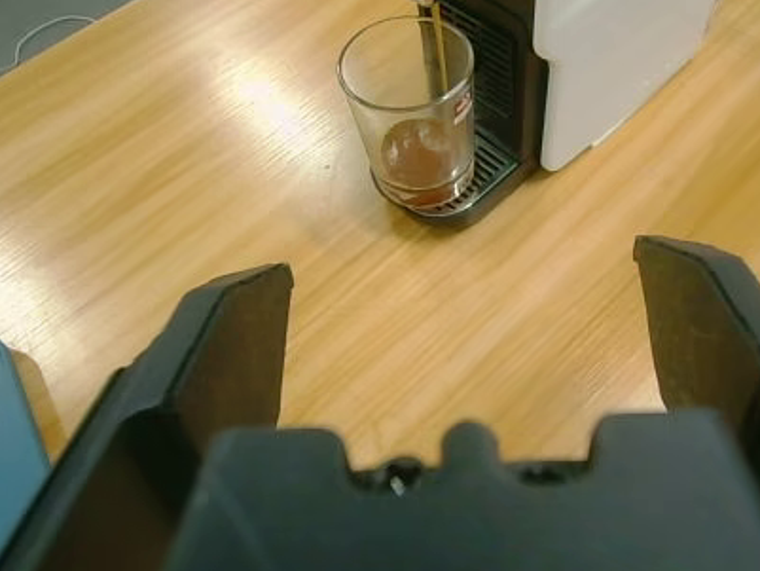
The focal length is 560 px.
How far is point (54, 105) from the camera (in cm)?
45.0
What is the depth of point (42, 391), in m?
0.335
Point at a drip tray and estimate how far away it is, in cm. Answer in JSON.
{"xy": [495, 162], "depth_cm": 37.0}
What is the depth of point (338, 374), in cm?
33.1
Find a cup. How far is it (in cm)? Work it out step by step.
Position in the image: (406, 80)
Edges: (405, 18), (405, 205)
Span in the image = 205 - 18 = 187 px
Physical span ≈ 10.5 cm
Distance = focal length × physical span / span in the image = 560 × 10.5 / 187 = 31.4 cm
